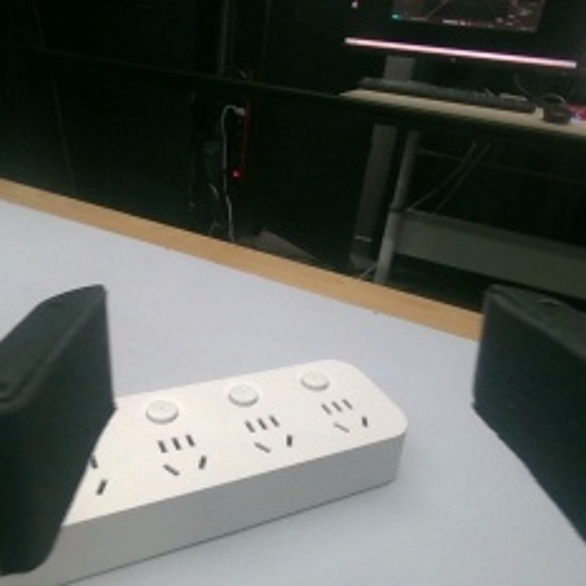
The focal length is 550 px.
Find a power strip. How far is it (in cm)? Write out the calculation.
Pixel: (227, 453)
Edge pixels: (171, 390), (215, 537)
Apparent size = √((215 − 171)² + (537 − 390)²) = 153 px
True size ≈ 7.2 cm
Depth = focal length × true size / apparent size = 550 × 7.2 / 153 = 25.9 cm
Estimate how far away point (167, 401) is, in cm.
26.4
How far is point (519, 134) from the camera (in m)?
1.068
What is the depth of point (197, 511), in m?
0.223
